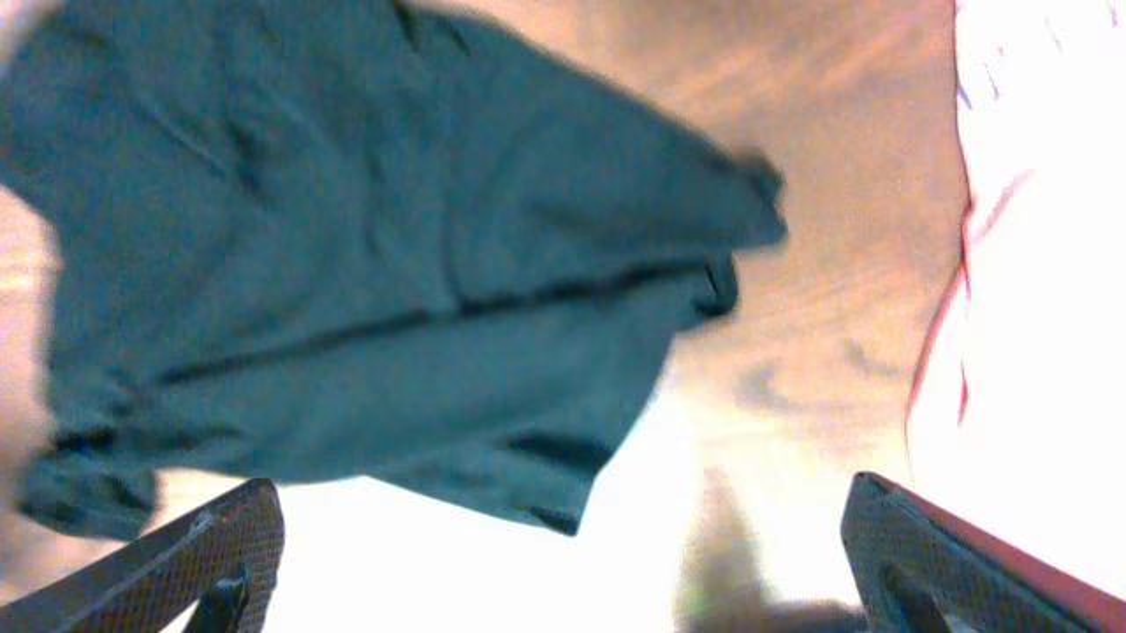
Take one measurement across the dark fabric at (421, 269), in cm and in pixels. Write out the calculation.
True span ≈ 49.8 cm
Opposite edges: (65, 269), (732, 269)
Apparent span = 732 - 65 = 667 px
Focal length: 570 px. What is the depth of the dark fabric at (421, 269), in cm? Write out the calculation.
Distance from the camera = focal length * true span / apparent span = 570 * 49.8 / 667 = 42.6 cm
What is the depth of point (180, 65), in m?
0.411
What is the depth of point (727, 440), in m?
0.422
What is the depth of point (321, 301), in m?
0.423
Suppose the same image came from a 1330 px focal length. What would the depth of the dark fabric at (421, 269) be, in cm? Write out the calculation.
Distance from the camera = focal length * true span / apparent span = 1330 * 49.8 / 667 = 99.3 cm
